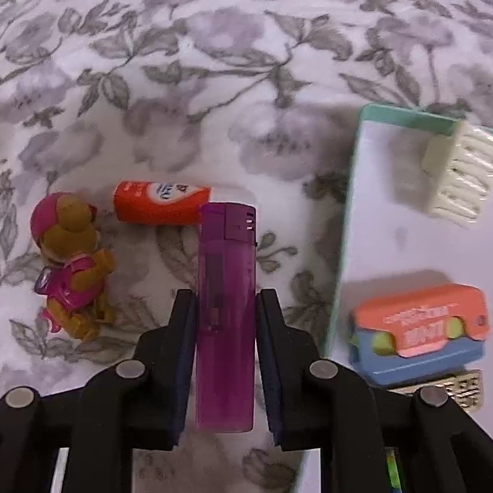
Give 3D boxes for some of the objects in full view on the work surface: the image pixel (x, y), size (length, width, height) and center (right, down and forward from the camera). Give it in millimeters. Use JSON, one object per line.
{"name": "toy dog figurine", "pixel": [64, 231], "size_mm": [72, 46, 35], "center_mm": [-86, 13, 178]}

